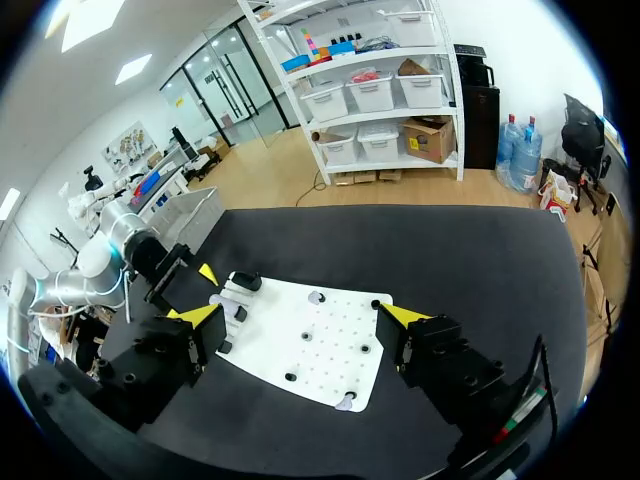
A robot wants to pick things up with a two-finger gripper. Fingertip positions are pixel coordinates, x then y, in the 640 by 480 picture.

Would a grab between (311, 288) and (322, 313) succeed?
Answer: Yes

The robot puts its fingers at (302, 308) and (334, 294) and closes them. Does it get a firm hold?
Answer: Yes

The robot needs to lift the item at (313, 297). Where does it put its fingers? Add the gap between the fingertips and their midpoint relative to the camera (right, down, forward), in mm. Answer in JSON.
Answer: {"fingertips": [[306, 292], [330, 308]], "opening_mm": 47, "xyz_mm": [15, 95, 289]}

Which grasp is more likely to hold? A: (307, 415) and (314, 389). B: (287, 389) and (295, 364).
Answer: B

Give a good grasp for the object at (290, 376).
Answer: [[287, 388], [296, 366]]

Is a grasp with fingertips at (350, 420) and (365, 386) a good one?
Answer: No

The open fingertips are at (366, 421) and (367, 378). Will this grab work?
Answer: No

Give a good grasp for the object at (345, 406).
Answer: [[327, 395], [367, 409]]

